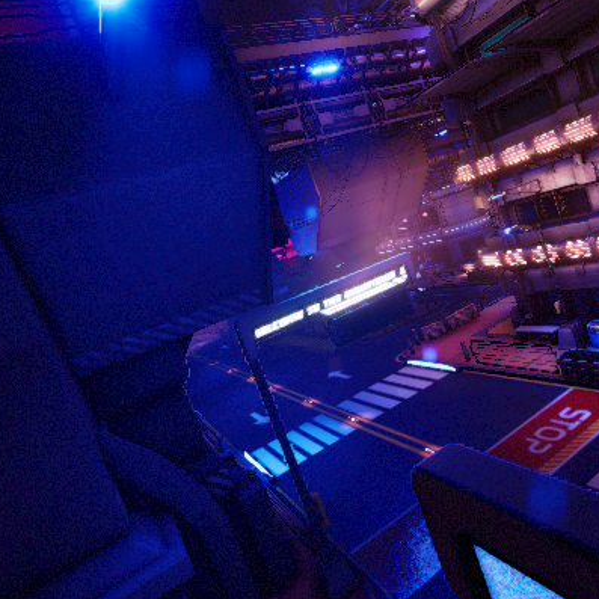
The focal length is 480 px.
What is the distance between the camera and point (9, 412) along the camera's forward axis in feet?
29.6

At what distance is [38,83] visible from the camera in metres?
8.96

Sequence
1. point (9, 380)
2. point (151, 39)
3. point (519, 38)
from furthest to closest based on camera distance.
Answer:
1. point (519, 38)
2. point (151, 39)
3. point (9, 380)

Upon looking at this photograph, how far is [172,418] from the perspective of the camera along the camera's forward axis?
1355 cm

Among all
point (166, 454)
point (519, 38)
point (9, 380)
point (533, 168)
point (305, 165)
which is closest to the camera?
point (9, 380)

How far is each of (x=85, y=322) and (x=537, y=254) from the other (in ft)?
60.4

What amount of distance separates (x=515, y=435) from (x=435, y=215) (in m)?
41.9

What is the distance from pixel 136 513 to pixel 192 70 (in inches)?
362

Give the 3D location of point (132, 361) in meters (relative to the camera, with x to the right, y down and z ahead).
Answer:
(-4.06, 1.49, 12.84)

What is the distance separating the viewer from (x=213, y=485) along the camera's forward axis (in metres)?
13.5

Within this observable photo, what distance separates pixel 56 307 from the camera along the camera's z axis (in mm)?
10590

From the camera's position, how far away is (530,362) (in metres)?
19.9

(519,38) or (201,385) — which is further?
(201,385)

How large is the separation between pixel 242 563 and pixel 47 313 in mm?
7178

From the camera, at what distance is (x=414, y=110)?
3240 cm

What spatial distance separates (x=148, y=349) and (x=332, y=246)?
27.2 meters

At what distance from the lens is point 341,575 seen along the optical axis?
12.3 metres

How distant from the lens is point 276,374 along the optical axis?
36.8 metres

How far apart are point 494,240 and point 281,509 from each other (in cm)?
1635

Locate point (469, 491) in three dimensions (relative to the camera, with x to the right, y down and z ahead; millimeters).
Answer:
(757, 834, 2080)

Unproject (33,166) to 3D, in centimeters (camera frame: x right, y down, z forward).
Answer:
(-450, -233, 892)

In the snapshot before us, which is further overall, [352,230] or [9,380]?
[352,230]

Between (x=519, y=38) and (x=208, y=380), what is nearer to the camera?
(x=519, y=38)
